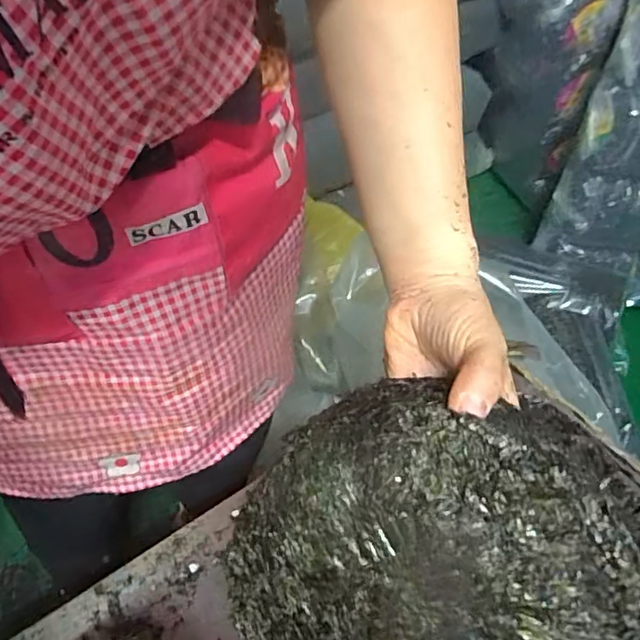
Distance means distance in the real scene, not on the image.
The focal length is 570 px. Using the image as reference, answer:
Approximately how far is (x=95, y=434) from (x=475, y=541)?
37.3 cm

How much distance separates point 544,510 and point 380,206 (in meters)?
0.203

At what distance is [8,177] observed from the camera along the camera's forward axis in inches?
8.31

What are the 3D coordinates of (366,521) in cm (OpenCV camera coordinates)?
(2.3, 10.1, 27.8)

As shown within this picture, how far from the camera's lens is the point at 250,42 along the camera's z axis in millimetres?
321

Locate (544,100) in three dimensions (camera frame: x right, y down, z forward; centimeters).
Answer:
(58.3, -56.9, 152.8)

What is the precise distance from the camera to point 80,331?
0.412 meters

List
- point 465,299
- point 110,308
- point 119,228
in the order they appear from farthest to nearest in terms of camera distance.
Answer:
1. point 110,308
2. point 119,228
3. point 465,299

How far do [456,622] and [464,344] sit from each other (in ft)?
0.448

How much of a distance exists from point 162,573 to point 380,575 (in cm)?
29.0

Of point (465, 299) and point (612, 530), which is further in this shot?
point (465, 299)

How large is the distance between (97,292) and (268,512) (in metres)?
0.198

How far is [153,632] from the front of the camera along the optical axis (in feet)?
1.493

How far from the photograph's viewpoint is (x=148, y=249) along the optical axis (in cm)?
38.3

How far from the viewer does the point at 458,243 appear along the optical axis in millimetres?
353

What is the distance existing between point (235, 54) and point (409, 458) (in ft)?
0.768

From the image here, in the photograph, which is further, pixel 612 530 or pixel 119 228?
pixel 119 228

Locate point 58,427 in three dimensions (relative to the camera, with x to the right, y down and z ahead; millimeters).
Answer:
(-233, 96, 496)

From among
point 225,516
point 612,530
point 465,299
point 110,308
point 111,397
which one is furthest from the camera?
point 225,516

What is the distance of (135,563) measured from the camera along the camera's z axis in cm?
49.2

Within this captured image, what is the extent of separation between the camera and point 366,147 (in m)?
0.359

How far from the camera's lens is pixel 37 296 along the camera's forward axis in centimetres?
37.8

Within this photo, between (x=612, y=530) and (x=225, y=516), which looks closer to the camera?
(x=612, y=530)
